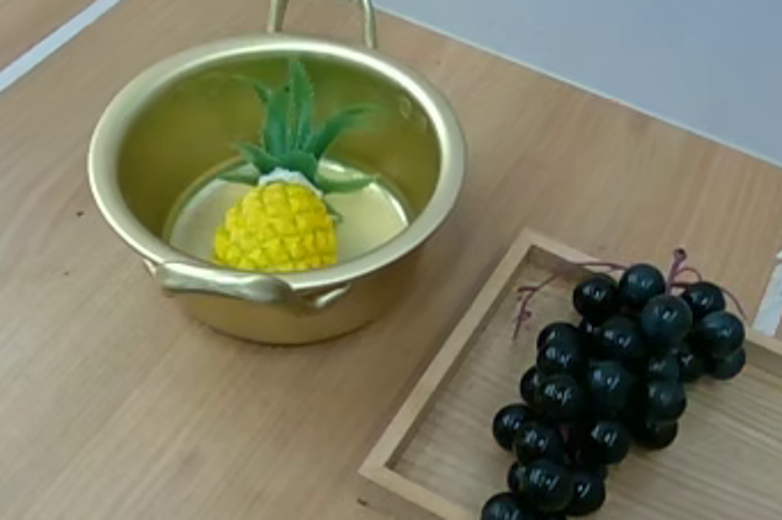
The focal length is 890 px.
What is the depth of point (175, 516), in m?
0.372
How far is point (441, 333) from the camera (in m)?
0.439
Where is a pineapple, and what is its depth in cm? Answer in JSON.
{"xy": [280, 223], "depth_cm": 39.6}
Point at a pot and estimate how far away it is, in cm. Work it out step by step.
Location: (175, 124)
Endpoints: (193, 49), (386, 308)
Size in pixels = sqrt((386 - 193)^2 + (308 - 49)^2) = 323 px
True size ≈ 15.9 cm
Depth = focal length * true size / size in pixels = 890 * 15.9 / 323 = 43.8 cm
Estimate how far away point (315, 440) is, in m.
0.398
